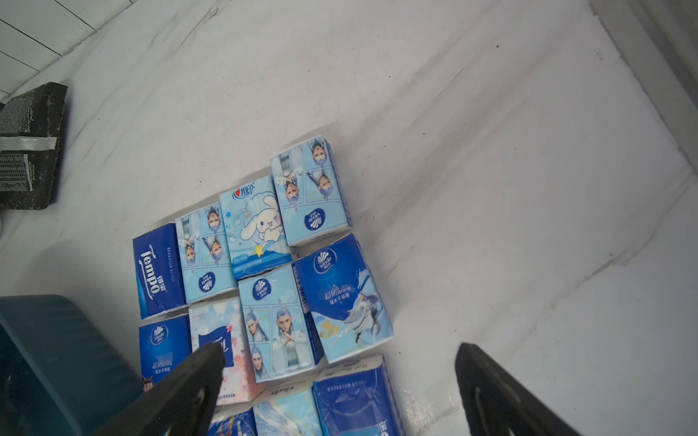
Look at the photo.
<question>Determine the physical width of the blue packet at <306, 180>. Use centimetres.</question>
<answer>It measures about 5 centimetres.</answer>
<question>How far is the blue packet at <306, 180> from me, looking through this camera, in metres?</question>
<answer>0.20 metres, roughly.</answer>
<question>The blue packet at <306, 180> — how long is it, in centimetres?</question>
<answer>Approximately 7 centimetres.</answer>
